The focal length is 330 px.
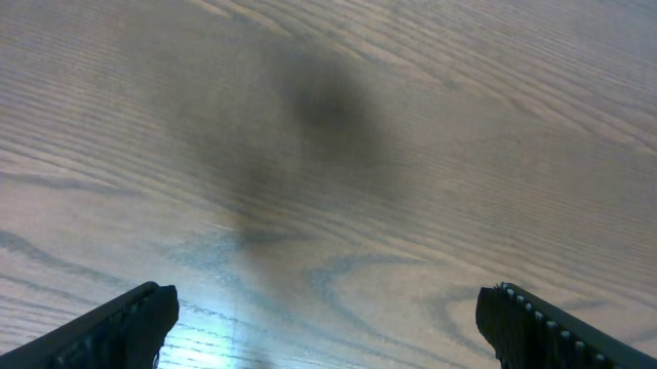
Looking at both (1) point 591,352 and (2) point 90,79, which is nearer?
(1) point 591,352

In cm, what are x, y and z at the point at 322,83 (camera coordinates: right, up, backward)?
(-0.8, 9.7, -31.7)

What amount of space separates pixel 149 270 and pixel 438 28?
36.3 centimetres

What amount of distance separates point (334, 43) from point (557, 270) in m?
0.315

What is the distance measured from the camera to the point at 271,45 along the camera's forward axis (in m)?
0.315

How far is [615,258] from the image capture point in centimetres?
34.3

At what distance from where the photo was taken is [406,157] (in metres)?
0.319

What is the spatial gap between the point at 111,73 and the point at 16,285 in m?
0.177

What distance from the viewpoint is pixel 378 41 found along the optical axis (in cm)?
33.9

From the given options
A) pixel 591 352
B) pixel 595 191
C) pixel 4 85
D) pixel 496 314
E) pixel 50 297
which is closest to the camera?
pixel 591 352

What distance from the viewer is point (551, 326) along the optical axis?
0.071m

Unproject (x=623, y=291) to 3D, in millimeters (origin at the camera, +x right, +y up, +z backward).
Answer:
(298, -109, -337)

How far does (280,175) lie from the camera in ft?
0.957

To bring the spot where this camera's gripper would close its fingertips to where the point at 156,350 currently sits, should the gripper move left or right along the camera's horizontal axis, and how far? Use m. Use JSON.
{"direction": "left", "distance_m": 0.048}

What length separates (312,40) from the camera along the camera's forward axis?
0.325 meters

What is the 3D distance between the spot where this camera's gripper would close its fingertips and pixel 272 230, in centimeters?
19.2

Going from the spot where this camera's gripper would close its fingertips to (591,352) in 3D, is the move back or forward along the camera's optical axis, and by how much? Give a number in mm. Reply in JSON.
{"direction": "back", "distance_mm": 34}

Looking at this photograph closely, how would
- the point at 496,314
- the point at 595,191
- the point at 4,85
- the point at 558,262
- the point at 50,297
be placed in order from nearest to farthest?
the point at 496,314 → the point at 50,297 → the point at 4,85 → the point at 558,262 → the point at 595,191

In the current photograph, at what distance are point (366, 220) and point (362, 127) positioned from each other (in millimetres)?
88

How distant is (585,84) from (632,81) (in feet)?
0.235

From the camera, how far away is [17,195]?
0.249m

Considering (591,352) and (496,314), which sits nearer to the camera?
(591,352)

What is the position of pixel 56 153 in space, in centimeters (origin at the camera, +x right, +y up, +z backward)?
(-21.6, 2.5, -26.0)

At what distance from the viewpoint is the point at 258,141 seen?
294mm

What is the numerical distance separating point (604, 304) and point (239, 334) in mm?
350

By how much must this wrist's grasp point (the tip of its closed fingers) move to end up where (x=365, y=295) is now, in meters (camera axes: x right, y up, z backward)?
(0.031, -0.061, -0.190)

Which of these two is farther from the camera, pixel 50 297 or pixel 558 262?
pixel 558 262
